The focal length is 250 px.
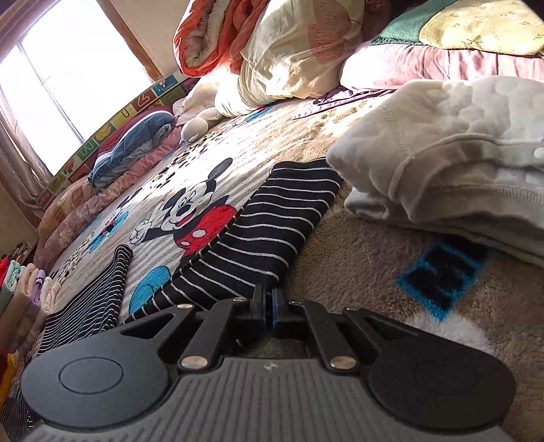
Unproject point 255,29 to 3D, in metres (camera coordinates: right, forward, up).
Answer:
(-0.032, 0.482, 0.492)

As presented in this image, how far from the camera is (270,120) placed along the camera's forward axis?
489mm

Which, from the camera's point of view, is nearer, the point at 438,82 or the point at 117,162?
the point at 438,82

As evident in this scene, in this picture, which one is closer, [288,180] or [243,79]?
[288,180]

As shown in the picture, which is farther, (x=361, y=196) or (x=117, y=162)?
(x=117, y=162)

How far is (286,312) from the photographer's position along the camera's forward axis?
0.09 m

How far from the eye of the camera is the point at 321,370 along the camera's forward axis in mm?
57

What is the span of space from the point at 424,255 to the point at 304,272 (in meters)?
0.07

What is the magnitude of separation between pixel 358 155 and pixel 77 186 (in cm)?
158.4

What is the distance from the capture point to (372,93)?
333 mm

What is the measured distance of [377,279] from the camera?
0.13m

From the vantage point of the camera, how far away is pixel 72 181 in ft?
4.49

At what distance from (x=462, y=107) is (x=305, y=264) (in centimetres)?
15.7

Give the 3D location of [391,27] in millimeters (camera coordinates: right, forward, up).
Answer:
(201, 279, 332)

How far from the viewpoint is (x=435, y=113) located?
0.13m

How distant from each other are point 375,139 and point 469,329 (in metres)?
0.10

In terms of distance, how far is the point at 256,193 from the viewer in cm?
24.4

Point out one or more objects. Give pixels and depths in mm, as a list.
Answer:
- Mickey Mouse fleece blanket (190, 190): 423 mm
